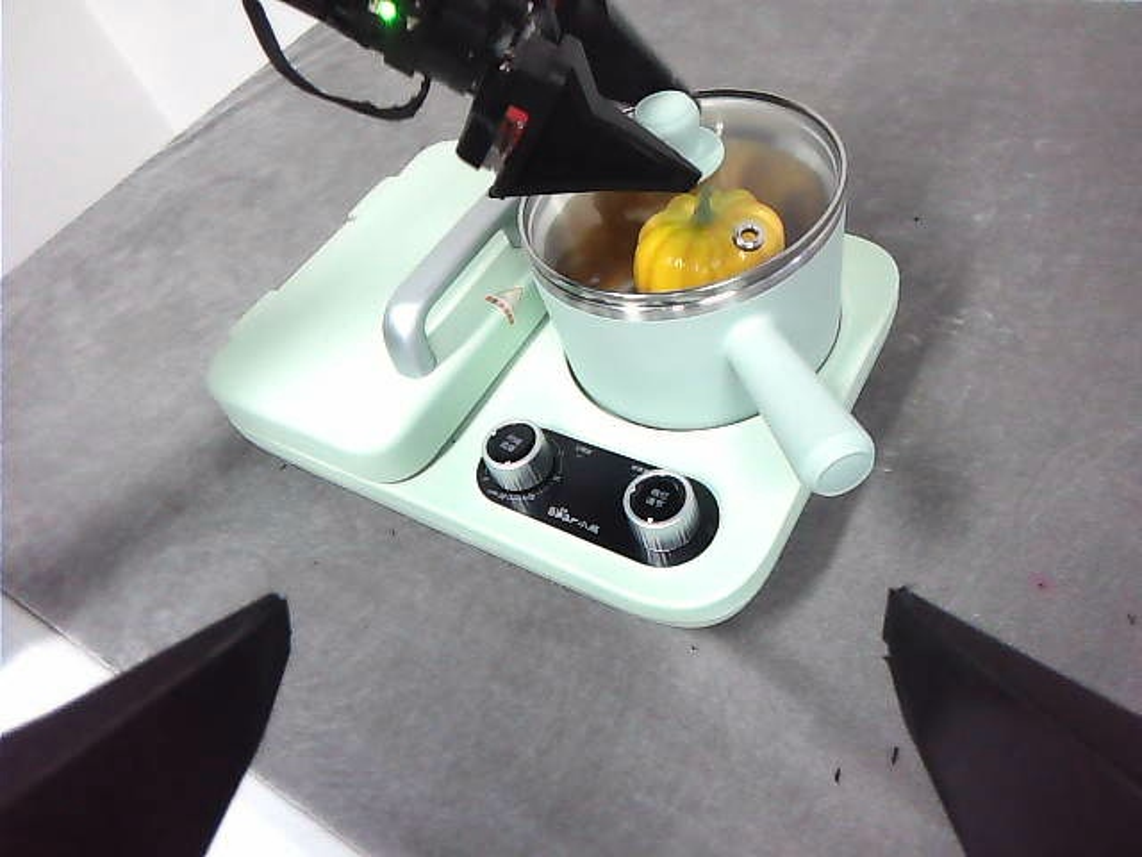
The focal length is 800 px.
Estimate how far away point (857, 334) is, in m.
0.422
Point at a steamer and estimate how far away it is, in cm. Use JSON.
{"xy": [698, 356], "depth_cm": 36.5}
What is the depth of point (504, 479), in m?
0.403
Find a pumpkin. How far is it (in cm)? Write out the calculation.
Location: (698, 241)
Edge pixels: (631, 264), (775, 210)
Apparent size = √((775 − 631)² + (264 − 210)²) = 154 px
True size ≈ 8.2 cm
Depth = focal length × true size ÷ apparent size = 800 × 8.2 ÷ 154 = 42.6 cm
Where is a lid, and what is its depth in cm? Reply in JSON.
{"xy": [786, 154], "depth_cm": 39.0}
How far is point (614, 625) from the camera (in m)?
0.412
